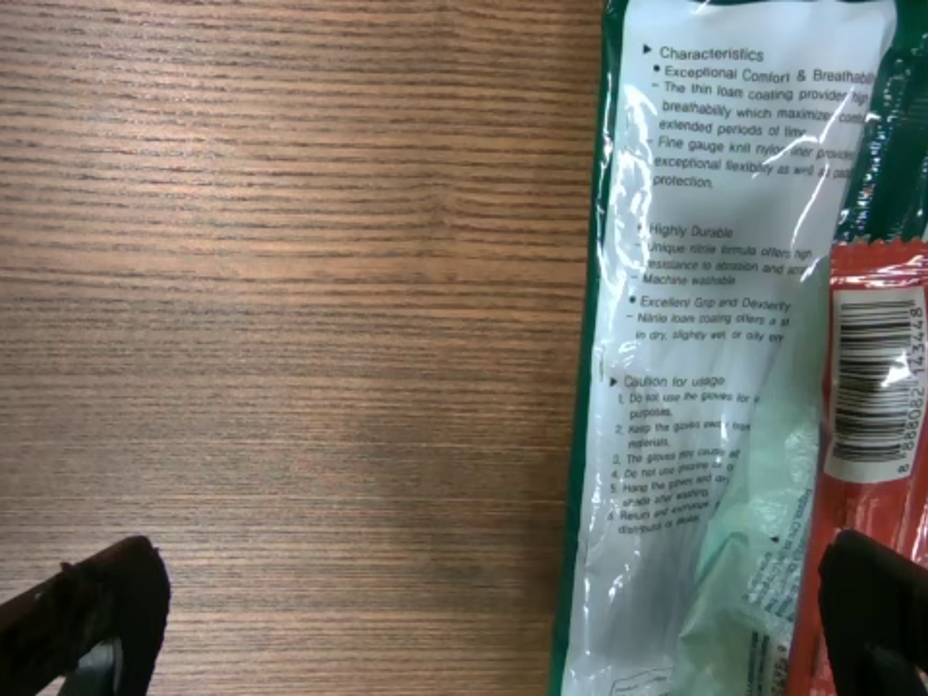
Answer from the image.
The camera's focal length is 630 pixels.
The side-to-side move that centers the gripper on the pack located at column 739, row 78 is 1.9 in to the right.
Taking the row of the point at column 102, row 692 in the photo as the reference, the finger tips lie above it.
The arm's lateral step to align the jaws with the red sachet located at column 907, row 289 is 2.6 in to the right.
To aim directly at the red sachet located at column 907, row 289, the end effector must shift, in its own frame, up.
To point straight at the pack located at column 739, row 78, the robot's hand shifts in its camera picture up.
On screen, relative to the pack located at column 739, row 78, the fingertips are lower.
